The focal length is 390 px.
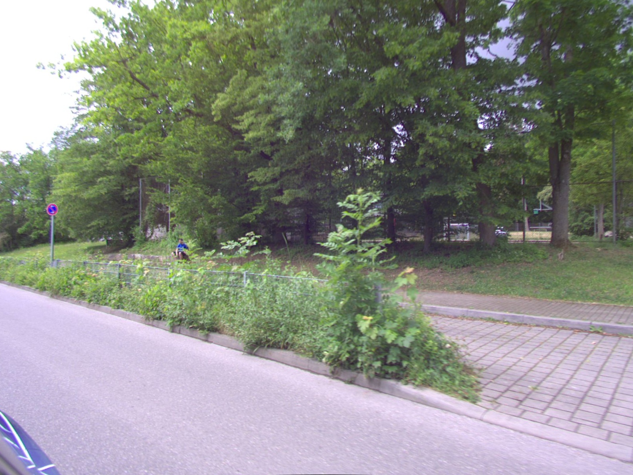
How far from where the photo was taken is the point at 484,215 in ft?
41.9

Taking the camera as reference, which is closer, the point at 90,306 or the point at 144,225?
the point at 90,306

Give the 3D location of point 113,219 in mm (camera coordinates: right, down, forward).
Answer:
(-13514, -1152, 26667)

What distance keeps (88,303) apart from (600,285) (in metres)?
12.2

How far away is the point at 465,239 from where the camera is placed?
51.6ft

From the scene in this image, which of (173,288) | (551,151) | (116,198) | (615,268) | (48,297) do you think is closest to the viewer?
(173,288)

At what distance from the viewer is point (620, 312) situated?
22.2ft

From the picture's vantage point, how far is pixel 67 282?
35.8ft

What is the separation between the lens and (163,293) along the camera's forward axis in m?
7.18

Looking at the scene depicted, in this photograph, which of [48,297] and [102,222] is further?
[102,222]

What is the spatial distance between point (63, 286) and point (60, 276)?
1.56 ft

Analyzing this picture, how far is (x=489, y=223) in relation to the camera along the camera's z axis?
41.8 feet

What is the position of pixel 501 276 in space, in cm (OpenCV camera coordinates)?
(507, 102, 1065)

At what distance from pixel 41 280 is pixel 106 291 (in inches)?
194

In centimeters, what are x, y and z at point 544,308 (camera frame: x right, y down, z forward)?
(435, 131, 740)

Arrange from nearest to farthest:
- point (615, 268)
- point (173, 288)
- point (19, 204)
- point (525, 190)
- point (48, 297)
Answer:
point (173, 288), point (615, 268), point (48, 297), point (525, 190), point (19, 204)

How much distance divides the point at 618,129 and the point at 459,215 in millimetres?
6027

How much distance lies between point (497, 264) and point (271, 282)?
852 cm

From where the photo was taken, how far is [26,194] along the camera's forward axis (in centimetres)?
5617

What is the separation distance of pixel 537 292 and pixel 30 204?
210ft

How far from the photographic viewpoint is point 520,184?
12.2 metres

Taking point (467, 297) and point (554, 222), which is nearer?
point (467, 297)

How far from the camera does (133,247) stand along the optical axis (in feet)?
86.4
